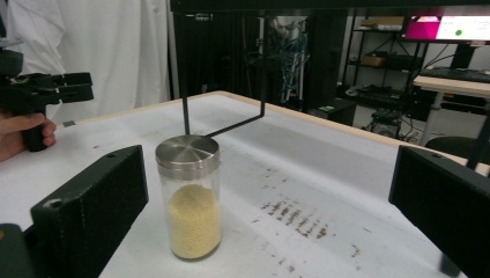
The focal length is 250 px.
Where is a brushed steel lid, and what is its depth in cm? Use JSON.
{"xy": [187, 153], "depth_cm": 18.8}
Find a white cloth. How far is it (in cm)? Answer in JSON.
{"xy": [101, 37], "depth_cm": 152.6}
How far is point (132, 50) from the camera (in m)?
1.612
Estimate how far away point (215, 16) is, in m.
2.018
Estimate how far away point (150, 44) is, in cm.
168.3
